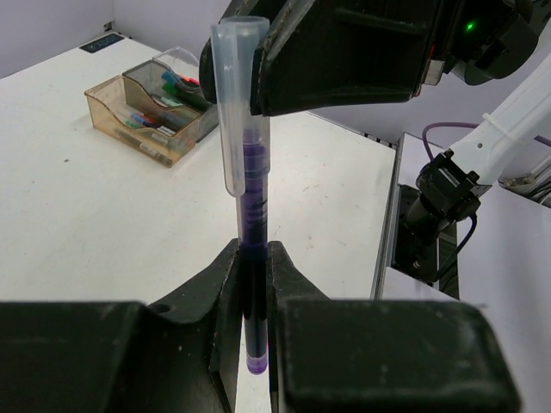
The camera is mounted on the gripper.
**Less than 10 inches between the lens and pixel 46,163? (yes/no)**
no

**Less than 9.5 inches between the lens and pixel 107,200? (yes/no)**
no

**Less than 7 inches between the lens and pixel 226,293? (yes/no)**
yes

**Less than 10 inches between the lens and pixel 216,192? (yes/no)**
no

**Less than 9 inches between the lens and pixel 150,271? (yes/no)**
no

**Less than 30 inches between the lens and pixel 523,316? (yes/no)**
yes

